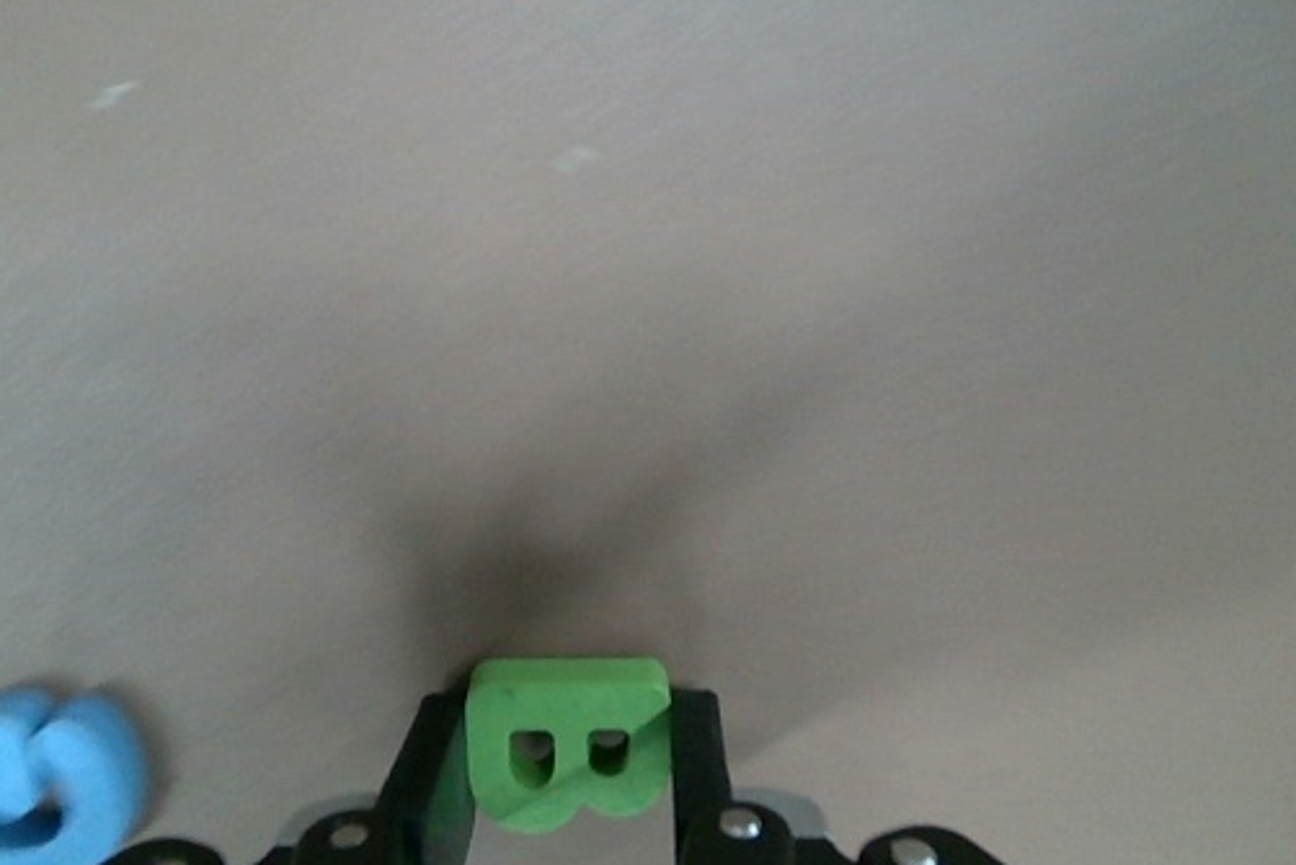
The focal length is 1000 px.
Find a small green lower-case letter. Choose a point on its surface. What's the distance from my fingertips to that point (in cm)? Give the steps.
Where the fingertips would meet: pixel (567, 744), depth: about 16.4 cm
Small green lower-case letter: pixel (566, 737), depth: about 14.9 cm
Ahead = object depth - fingertip depth = 14.9 - 16.4 = -1.5 cm
Right of the fingertips: about 0.1 cm
Down from the fingertips: about -0.7 cm
Total distance = sqrt(ahead^2 + right^2 + down^2) = sqrt((-1.5)^2 + 0.1^2 + (-0.7)^2) = 1.7 cm
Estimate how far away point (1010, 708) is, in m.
0.168
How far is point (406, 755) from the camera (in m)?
0.136
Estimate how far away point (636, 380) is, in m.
0.151
